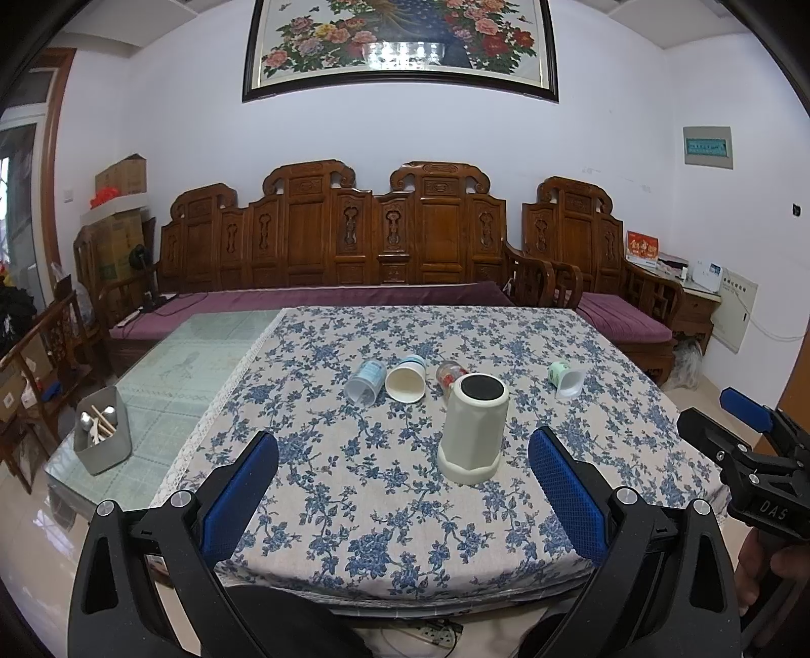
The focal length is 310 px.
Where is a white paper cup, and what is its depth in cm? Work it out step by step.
Pixel: (406, 380)
Opposite edges: (405, 357), (405, 403)
Size in pixels = 403 - 357 = 46 px
Real size: about 8.2 cm
Depth = focal length * real size / size in pixels = 310 * 8.2 / 46 = 55.3 cm
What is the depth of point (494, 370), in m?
0.650
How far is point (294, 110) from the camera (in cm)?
128.6
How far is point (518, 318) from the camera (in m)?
0.911
